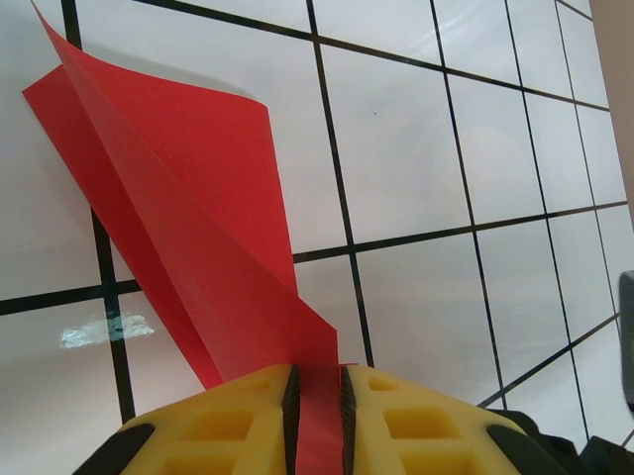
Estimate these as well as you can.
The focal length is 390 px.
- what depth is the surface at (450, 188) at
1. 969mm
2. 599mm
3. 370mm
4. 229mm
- 4
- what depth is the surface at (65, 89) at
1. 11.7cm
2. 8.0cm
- 1
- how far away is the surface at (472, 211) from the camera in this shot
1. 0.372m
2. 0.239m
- 2
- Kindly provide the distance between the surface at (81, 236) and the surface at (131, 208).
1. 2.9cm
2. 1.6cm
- 2
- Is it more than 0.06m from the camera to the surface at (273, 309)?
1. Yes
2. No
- 1
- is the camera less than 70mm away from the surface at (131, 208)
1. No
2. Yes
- 1
